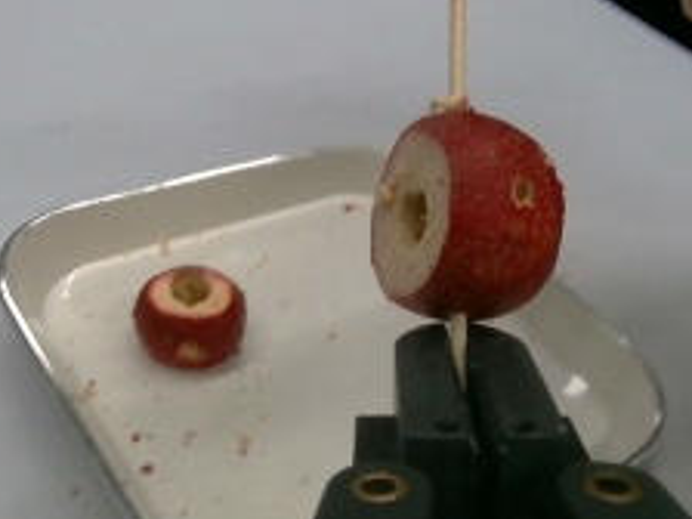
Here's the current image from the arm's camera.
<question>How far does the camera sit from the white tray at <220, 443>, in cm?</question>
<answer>Roughly 16.9 centimeters.</answer>
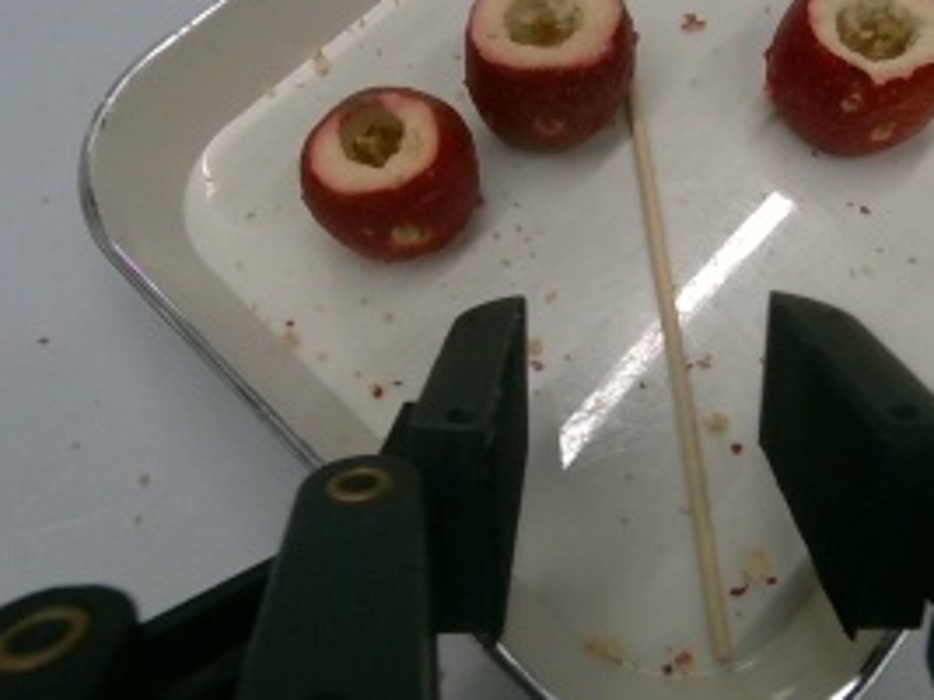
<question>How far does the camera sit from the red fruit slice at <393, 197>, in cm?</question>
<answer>Roughly 11.8 centimeters.</answer>
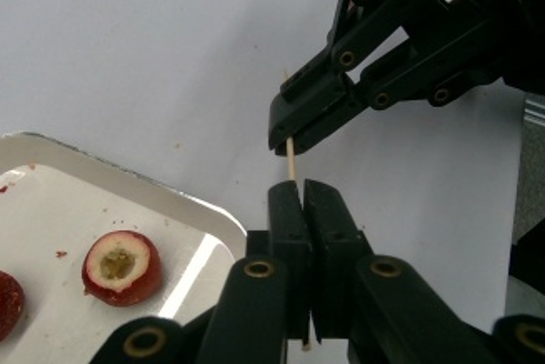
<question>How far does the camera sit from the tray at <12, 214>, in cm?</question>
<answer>Roughly 17.2 centimeters.</answer>
